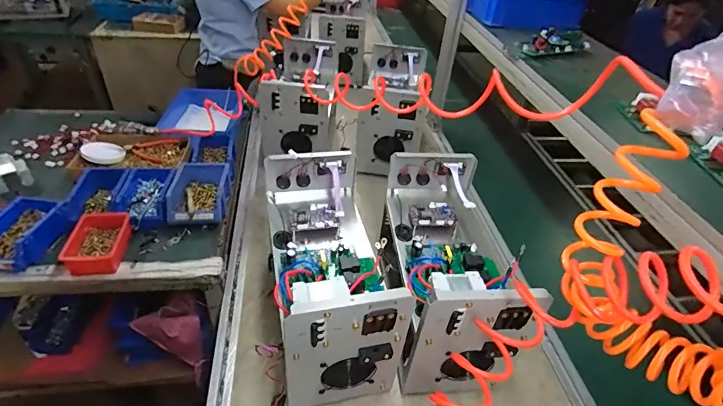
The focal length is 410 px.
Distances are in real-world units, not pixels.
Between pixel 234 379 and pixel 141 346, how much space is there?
44.3cm

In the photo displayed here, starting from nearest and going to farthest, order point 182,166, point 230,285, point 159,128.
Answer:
point 230,285 < point 182,166 < point 159,128

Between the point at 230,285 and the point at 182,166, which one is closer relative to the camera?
the point at 230,285

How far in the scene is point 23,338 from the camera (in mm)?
1071

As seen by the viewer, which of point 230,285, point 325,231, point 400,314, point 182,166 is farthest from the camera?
point 182,166

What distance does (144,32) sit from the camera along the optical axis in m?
2.008

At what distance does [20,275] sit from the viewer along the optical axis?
0.816 metres

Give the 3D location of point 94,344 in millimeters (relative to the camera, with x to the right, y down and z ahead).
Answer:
(-722, 382, 1100)

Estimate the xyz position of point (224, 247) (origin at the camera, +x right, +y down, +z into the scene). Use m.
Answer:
(-0.317, 0.104, 0.944)

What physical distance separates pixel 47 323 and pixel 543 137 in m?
1.699

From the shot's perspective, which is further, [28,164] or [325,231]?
[28,164]

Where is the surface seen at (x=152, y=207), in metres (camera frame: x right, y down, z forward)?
(-0.492, 0.011, 0.959)

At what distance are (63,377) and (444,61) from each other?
1430mm

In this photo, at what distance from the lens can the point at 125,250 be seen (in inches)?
35.44

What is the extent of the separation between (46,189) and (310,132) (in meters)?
0.717

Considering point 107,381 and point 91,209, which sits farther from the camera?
point 107,381

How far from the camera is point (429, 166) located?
84.4cm

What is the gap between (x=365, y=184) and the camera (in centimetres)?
120.0

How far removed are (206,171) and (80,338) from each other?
0.575 meters

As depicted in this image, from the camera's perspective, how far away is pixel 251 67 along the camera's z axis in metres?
1.343

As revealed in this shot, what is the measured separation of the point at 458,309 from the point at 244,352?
1.380 feet

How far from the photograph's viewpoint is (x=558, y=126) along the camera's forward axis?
0.869 m

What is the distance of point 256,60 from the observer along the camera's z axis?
133.2 centimetres
